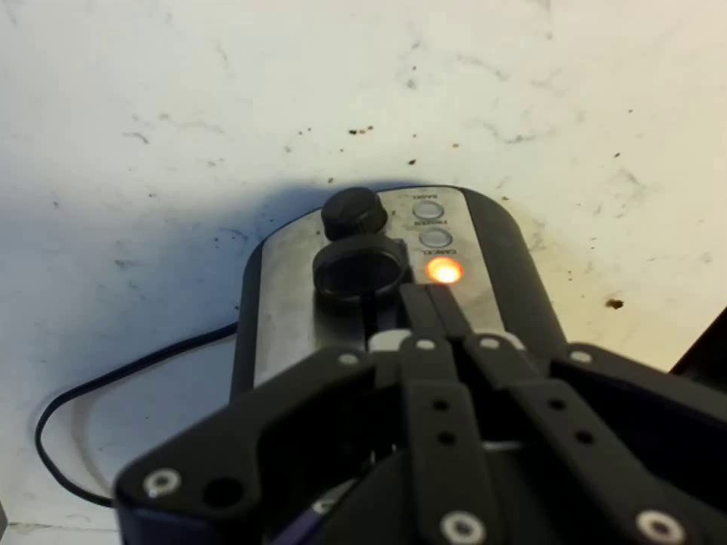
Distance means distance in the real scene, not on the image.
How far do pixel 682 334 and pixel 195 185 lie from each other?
318 millimetres

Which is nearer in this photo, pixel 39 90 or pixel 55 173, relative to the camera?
pixel 39 90

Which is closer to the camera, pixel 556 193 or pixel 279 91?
pixel 279 91

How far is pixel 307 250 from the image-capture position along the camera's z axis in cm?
25.1

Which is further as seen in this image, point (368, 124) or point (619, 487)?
point (368, 124)

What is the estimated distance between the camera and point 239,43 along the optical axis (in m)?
0.232

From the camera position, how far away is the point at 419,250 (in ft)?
0.751

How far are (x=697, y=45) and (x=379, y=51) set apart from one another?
0.138 m

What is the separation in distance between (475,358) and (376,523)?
53 mm

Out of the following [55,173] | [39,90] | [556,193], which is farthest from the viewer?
[556,193]

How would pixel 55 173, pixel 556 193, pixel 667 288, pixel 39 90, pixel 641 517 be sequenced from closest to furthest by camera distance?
pixel 641 517 → pixel 39 90 → pixel 55 173 → pixel 556 193 → pixel 667 288

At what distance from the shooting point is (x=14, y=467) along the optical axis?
16.43 inches

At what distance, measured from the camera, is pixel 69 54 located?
228 millimetres

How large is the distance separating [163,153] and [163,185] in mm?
18

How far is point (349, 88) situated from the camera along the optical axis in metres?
0.249

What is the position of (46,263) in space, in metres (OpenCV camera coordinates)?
(-0.175, -0.005, 0.296)

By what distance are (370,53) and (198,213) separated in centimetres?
11.8

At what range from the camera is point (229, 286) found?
0.317 meters

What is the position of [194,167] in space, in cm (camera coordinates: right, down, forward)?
(-8.3, -5.1, 26.7)

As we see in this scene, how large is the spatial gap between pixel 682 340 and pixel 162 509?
381 mm

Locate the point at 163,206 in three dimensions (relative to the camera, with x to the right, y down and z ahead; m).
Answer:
(-0.103, -0.034, 0.279)

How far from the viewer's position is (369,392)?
11.8 cm

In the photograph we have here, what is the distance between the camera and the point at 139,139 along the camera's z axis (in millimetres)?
256
